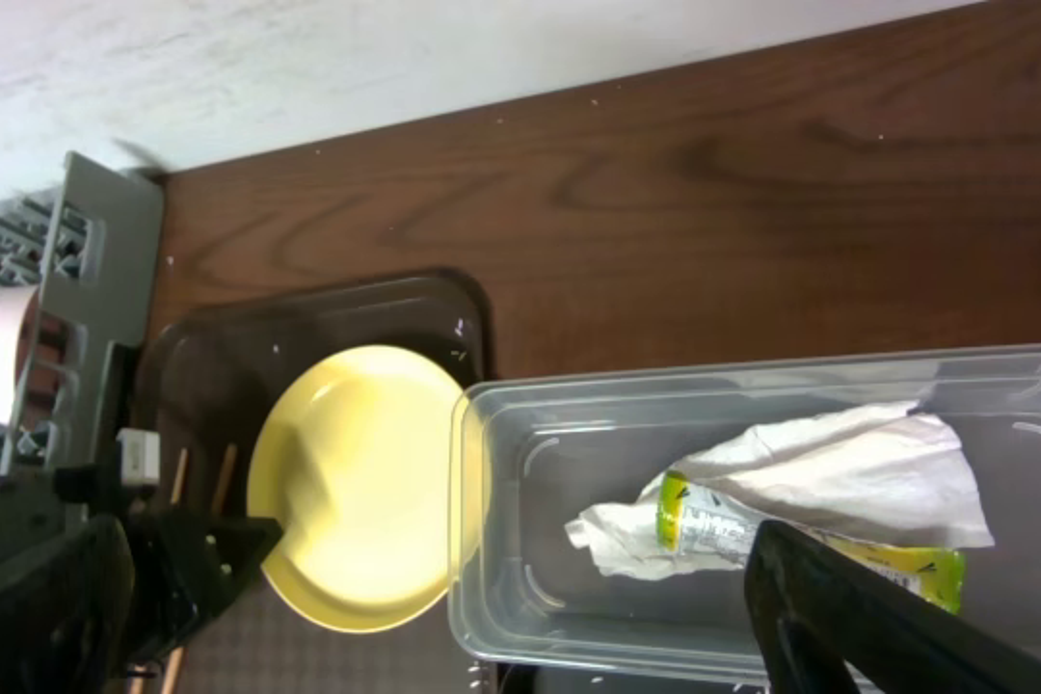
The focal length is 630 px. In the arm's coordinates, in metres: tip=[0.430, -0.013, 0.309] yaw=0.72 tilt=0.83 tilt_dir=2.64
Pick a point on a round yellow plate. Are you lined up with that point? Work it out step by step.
Round yellow plate: at (347, 479)
Where the gripper would land if lowered vertically: (613, 568)
Error right in the image ≈ -0.177 m
Error up in the image ≈ 0.059 m
Image right, in the arm's axes = (cos(yaw), sin(yaw)) = (cos(0.72), sin(0.72)) = (0.752, 0.659)
Image up, in the arm's axes = (-sin(yaw), cos(yaw)) = (-0.659, 0.752)
Move = error right × image right + error up × image up = -0.177 × (0.752, 0.659) + 0.059 × (-0.659, 0.752) = (-0.172, -0.072) m
New position = tip + move = (0.430, -0.013) + (-0.172, -0.072) = (0.258, -0.085) m
Distance to move = √((-0.172)² + (-0.072)²) = 0.186 m
Lined up (within 0.02 m)? 0.186 ≥ 0.02, so no
